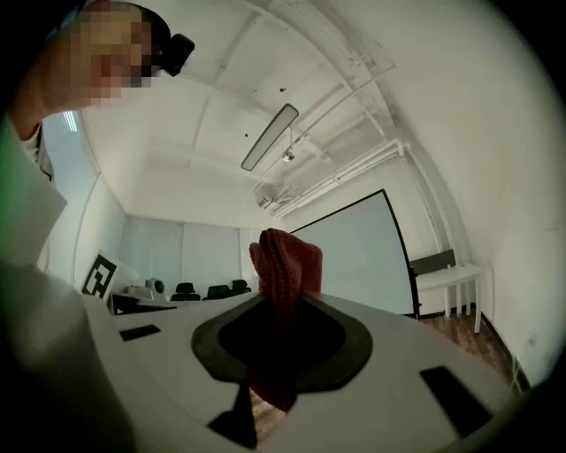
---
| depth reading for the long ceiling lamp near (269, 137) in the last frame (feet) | 5 |
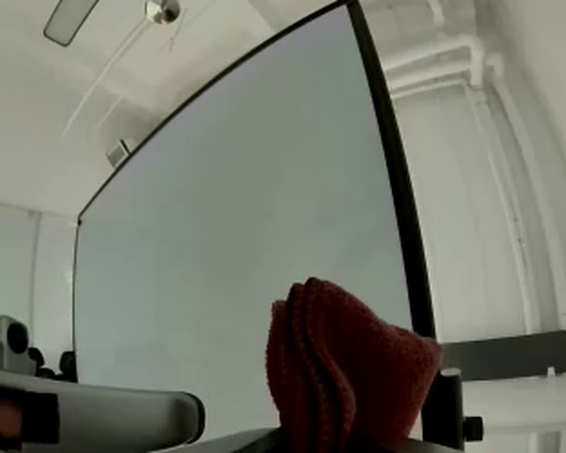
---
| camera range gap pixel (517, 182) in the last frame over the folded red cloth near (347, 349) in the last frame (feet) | 4 |
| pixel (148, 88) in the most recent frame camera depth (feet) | 10 |
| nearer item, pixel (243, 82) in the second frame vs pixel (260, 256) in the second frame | pixel (260, 256) in the second frame |
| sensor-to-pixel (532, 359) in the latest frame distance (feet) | 3 |
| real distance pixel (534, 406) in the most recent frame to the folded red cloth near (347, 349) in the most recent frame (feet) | 5 |
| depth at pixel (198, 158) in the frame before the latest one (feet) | 8 |
